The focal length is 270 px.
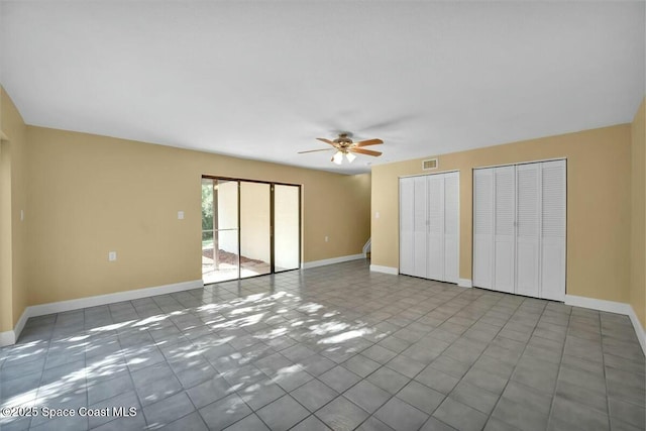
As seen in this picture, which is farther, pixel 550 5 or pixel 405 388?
pixel 405 388

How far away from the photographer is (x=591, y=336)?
297 centimetres

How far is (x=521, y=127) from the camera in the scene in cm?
375

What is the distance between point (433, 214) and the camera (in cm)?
555

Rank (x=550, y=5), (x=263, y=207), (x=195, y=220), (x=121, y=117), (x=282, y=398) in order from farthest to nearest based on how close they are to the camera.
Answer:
(x=263, y=207) → (x=195, y=220) → (x=121, y=117) → (x=282, y=398) → (x=550, y=5)

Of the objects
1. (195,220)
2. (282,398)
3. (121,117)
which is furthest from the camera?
(195,220)

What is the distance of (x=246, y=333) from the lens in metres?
3.08

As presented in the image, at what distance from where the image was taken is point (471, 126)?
3.69 metres

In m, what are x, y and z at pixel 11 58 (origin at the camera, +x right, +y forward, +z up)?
(-2.38, 2.06, 1.20)

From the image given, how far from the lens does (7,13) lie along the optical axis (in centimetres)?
161

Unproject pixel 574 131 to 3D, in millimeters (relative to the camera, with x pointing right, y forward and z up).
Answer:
(3681, 3934, 1225)

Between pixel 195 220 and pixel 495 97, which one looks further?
pixel 195 220

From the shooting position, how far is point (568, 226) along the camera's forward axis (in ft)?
13.1

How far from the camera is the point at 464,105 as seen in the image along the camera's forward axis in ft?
9.77

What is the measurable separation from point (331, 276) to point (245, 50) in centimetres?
481

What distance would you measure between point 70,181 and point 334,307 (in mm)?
4190

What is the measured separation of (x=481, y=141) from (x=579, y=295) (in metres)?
2.68

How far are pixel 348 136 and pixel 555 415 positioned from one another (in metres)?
3.56

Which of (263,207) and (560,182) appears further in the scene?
(263,207)

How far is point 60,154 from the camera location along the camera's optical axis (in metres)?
3.76

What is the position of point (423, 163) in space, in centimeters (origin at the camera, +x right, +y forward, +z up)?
(210, 561, 109)

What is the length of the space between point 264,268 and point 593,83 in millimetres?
5890

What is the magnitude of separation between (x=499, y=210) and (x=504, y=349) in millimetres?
2787
